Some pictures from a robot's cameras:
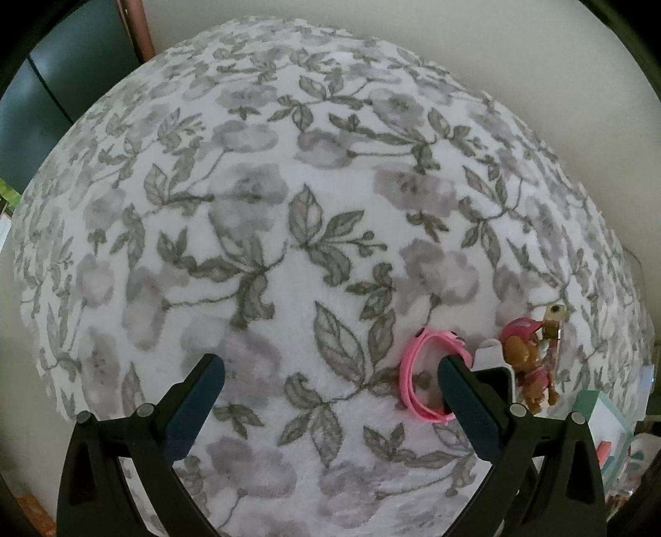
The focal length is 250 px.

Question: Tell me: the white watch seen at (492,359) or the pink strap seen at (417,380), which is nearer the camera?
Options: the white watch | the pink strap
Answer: the white watch

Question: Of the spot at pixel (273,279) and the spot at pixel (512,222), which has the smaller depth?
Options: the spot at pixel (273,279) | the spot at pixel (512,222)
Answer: the spot at pixel (273,279)

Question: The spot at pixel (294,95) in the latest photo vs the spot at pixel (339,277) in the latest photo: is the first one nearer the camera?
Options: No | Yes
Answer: No

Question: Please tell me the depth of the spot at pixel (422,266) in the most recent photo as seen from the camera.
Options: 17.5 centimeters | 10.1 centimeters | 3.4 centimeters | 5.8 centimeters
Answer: 17.5 centimeters

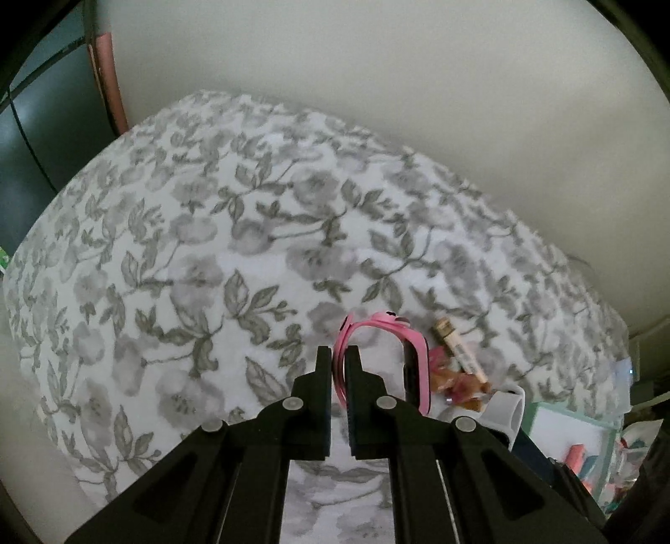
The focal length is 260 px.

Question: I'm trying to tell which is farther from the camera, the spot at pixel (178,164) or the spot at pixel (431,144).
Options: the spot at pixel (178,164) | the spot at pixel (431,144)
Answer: the spot at pixel (431,144)

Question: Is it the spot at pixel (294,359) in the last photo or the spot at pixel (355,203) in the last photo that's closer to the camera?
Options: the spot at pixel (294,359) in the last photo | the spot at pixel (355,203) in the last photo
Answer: the spot at pixel (294,359) in the last photo

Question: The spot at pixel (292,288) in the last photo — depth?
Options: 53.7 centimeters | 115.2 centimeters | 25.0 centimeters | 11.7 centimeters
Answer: 25.0 centimeters

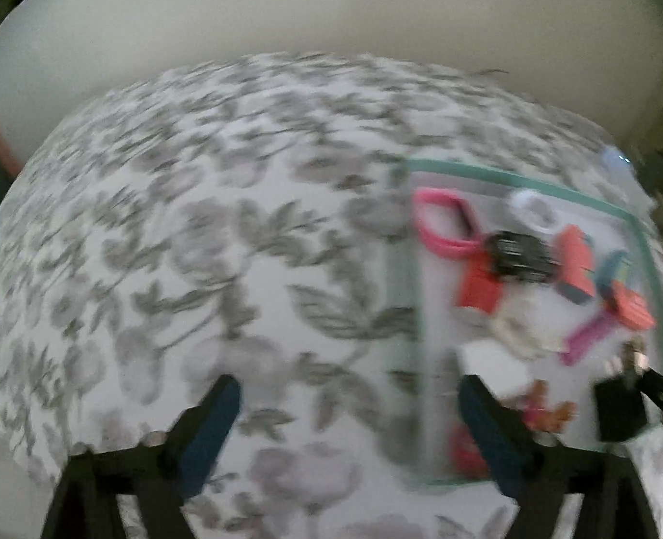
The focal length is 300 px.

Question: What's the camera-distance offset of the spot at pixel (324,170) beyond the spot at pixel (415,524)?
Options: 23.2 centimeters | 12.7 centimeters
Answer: 12.7 centimeters

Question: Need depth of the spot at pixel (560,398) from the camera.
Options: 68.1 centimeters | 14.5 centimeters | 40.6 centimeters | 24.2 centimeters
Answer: 14.5 centimeters

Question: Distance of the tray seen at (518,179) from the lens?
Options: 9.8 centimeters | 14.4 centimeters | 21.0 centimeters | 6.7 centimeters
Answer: 21.0 centimeters

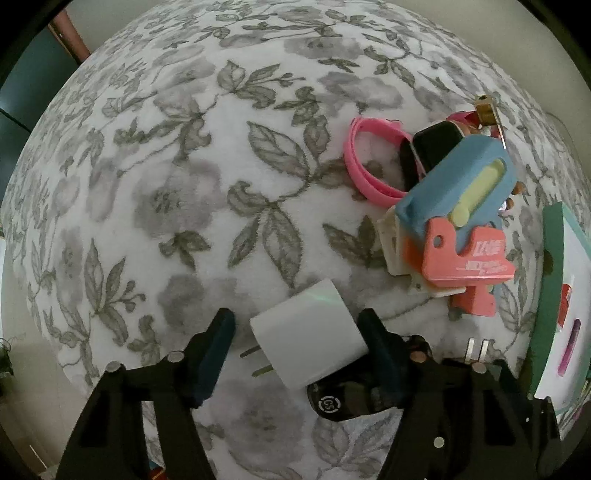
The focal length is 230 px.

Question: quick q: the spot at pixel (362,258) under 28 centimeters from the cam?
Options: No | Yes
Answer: Yes

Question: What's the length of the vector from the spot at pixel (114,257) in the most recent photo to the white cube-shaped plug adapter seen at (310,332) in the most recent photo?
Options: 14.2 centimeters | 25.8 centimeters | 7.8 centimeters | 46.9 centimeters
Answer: 14.2 centimeters

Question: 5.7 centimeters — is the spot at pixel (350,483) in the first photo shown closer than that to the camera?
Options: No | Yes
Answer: No

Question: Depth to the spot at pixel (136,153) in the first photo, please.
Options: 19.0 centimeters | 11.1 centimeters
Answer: 19.0 centimeters

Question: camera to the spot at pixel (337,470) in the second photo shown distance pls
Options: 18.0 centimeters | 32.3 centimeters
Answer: 18.0 centimeters

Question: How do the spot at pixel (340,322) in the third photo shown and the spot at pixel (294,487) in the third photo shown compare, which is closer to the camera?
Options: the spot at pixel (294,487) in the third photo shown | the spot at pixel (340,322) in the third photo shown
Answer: the spot at pixel (294,487) in the third photo shown

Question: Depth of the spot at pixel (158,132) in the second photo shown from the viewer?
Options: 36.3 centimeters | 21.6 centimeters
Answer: 36.3 centimeters

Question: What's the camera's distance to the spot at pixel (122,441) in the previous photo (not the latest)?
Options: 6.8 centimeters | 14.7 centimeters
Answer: 14.7 centimeters

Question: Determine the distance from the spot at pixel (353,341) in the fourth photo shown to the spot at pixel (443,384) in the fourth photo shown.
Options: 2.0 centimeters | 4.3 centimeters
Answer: 4.3 centimeters

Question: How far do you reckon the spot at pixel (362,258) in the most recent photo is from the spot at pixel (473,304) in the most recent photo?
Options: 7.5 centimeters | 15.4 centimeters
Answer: 7.5 centimeters

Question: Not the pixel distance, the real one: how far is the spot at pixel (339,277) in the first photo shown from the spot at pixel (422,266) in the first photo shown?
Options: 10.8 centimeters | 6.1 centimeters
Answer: 6.1 centimeters

